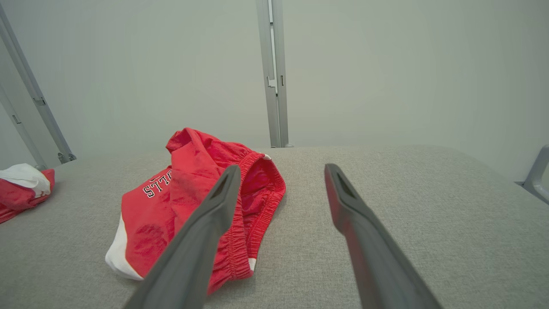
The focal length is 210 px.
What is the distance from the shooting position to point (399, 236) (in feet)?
0.819

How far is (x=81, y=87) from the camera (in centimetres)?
76.0

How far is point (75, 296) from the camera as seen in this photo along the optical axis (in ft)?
0.677

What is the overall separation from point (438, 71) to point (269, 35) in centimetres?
52.9

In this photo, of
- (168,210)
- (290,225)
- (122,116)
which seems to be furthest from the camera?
(122,116)

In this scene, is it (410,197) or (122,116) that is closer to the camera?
(410,197)

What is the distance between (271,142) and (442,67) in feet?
1.919

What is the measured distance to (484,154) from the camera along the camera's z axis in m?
0.709

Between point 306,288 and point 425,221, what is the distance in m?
0.179

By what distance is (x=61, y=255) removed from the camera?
0.826 feet

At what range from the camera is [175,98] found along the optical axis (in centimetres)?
74.2

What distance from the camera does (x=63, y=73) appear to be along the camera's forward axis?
0.744 metres

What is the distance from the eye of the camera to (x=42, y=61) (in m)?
0.733

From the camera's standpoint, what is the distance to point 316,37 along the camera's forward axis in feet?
2.088

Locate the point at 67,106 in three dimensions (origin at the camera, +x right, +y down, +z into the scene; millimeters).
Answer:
(-808, -182, 796)

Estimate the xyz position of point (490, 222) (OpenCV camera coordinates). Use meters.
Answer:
(0.279, 0.089, 0.259)

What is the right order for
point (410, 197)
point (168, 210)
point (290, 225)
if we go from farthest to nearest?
1. point (410, 197)
2. point (290, 225)
3. point (168, 210)

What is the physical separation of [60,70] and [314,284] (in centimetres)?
107.5

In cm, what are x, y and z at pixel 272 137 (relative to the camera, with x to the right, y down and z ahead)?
(-0.4, -5.8, 76.0)

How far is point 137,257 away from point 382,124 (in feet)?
2.418

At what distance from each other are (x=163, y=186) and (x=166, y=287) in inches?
9.39

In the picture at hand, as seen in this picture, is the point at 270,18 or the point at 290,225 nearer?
the point at 290,225

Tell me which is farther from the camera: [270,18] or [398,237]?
[270,18]
